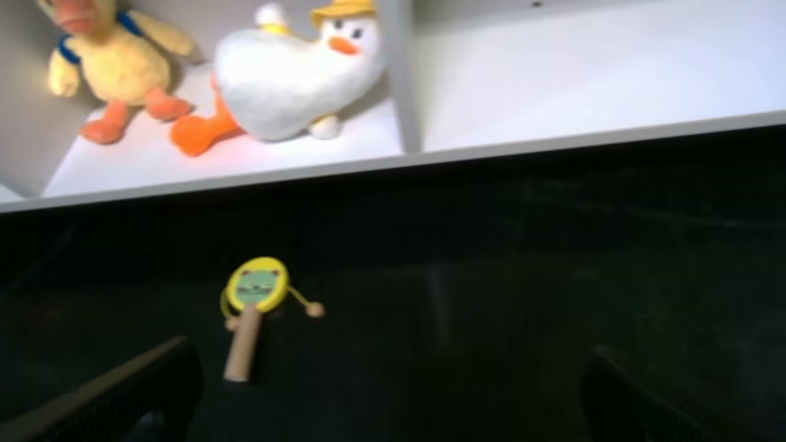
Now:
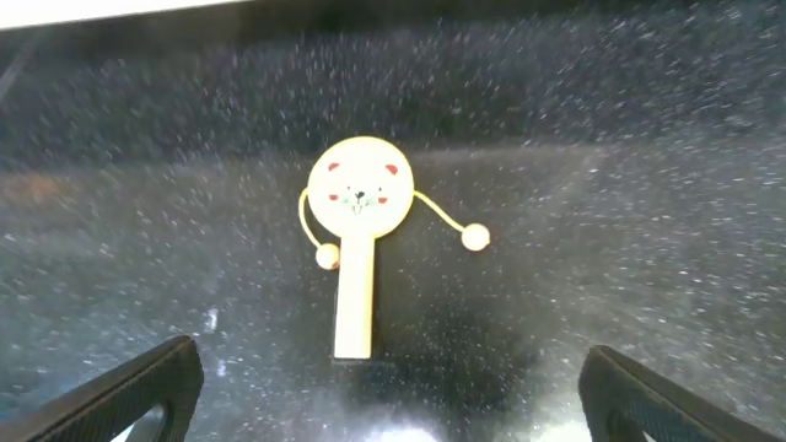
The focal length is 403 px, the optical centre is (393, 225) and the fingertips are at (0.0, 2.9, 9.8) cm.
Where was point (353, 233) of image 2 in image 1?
[248, 308]
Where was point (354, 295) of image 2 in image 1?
[242, 341]
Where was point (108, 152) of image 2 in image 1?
[120, 276]
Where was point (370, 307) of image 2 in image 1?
[252, 350]
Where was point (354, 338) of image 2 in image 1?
[237, 366]
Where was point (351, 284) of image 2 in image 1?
[242, 335]
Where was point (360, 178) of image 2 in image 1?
[258, 279]
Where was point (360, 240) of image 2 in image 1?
[252, 311]
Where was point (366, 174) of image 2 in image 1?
[262, 276]
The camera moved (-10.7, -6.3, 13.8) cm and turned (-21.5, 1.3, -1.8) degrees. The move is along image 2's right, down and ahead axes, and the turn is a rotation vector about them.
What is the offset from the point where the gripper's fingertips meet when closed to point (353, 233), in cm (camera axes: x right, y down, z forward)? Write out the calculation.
Match in image 1: (248, 308)
Lens distortion: small
Without the rotation = (248, 308) rotated by (21.5, -1.3, 1.8) degrees = (238, 150)
Disparity in x = 238 - 353 = -115 px
Pixels from centre = 238 - 393 = -155 px
Depth = (focal length × move right - pixels from centre × move ahead) / disparity = (403 × (-10.7) - (-155) × 13.8) / (-115) = (-4312.1 - (-2139)) / (-115) = -2173.1 / (-115) = 18.9 cm
Right of the camera = (x - centre x) × depth / focal length = (353 - 393) × 18.9 / 403 = -1.9 cm
Down from the camera = (y - centre y) × depth / focal length = (233 - 225) × 18.9 / 403 = 0.4 cm
Offset = (right, down, depth) - fingertips = (-1.9, 0.4, 18.9) - (0.0, 2.9, 9.8) = (-1.9, -2.5, 9.1) cm
Is that point where the fingertips would close? no
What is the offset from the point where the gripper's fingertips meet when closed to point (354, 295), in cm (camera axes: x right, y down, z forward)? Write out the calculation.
Match in image 1: (242, 341)
Lens distortion: small
Without the rotation = (242, 341) rotated by (21.5, -1.3, 1.8) degrees = (235, 182)
Disparity in x = 235 - 354 = -119 px
Pixels from centre = 235 - 393 = -158 px
Depth = (focal length × move right - pixels from centre × move ahead) / disparity = (403 × (-10.7) - (-158) × 13.8) / (-119) = (-4312.1 - (-2180.4)) / (-119) = -2131.7 / (-119) = 17.9 cm
Right of the camera = (x - centre x) × depth / focal length = (354 - 393) × 17.9 / 403 = -1.7 cm
Down from the camera = (y - centre y) × depth / focal length = (295 - 225) × 17.9 / 403 = 3.1 cm
Offset = (right, down, depth) - fingertips = (-1.7, 3.1, 17.9) - (0.0, 2.9, 9.8) = (-1.7, 0.2, 8.1) cm
Is that point where the fingertips would close? no
